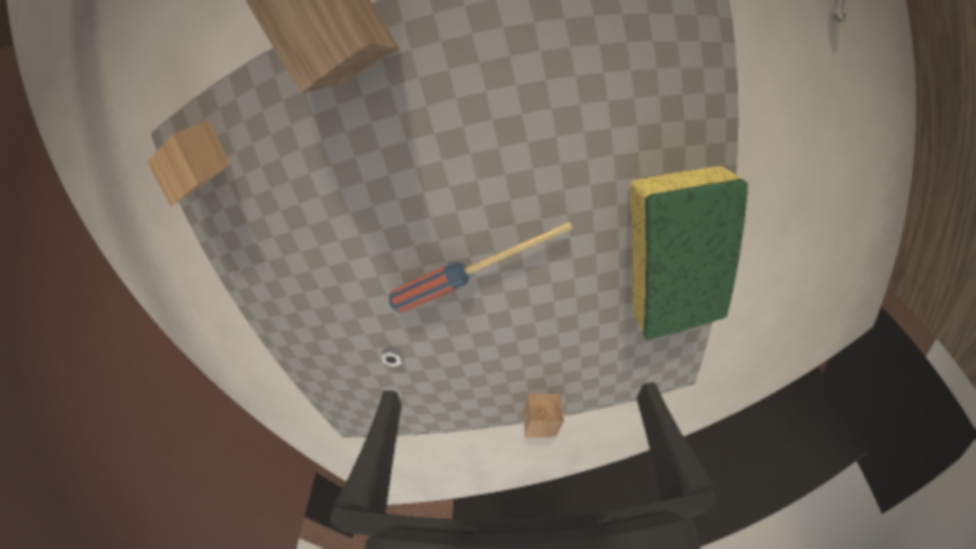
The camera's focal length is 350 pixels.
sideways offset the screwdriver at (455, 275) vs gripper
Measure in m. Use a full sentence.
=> Measured left/right from the fingertips, the screwdriver at (455, 275) sits 0.030 m to the left.
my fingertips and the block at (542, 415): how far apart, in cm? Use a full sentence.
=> The gap from the gripper tips to the block at (542, 415) is around 14.3 cm.
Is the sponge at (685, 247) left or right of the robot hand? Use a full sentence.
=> From the hand's current position, the sponge at (685, 247) is to the right.
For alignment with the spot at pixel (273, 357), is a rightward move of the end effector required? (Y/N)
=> N
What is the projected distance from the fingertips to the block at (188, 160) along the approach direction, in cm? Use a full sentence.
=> The forward offset of the block at (188, 160) from the gripper's fingertips along the tool axis is 6.2 cm.
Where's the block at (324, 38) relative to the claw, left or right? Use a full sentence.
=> From the hand's current position, the block at (324, 38) is to the left.
